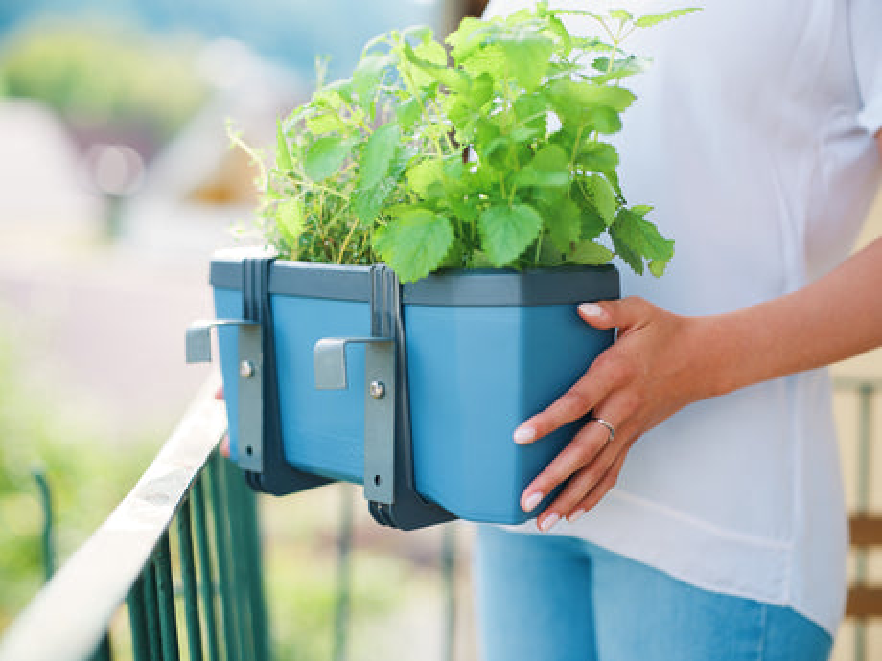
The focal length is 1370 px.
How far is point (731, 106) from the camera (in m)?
1.075
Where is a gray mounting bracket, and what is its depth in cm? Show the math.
Pixel: (372, 405)
Endpoints: (349, 338), (392, 502)
Span in pixels = sqrt((392 - 349)^2 + (502 - 338)^2) = 170 px
Real span ≈ 12.7 cm
Distance from the camera = focal length * real span / span in pixels = 1370 * 12.7 / 170 = 102.3 cm
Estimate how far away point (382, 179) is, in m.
0.995
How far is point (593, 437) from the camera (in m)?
0.985
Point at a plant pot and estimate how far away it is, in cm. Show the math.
Pixel: (445, 372)
Endpoints: (223, 353), (572, 380)
Span in pixels = sqrt((572 - 223)^2 + (380 - 353)^2) = 350 px
Real span ≈ 25.3 cm
Distance from the camera = focal length * real span / span in pixels = 1370 * 25.3 / 350 = 99.0 cm
